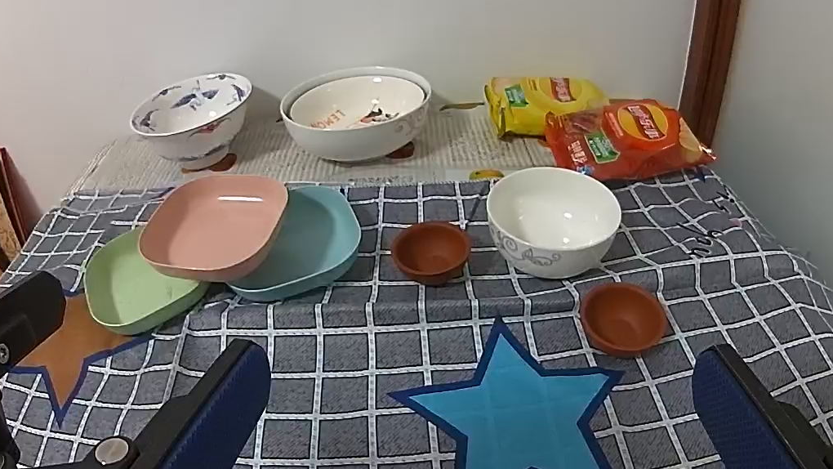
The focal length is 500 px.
Do you know how wide the white bowl is in cm? Reply in plain English.

The white bowl: about 12.0 cm.

Which is farther out, the pink plate at (x=217, y=224) or the checked tablecloth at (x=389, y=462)? Reply in plain English.

That would be the pink plate.

What's the distance to the teal plate at (x=304, y=246) from the camera position in cm? Reply in plain English.

Roughly 48.3 cm from the viewpoint.

I'd like the distance from the camera to the green plate at (x=138, y=288). Give it in cm. Reply in plain English.

Looks like 41.9 cm.

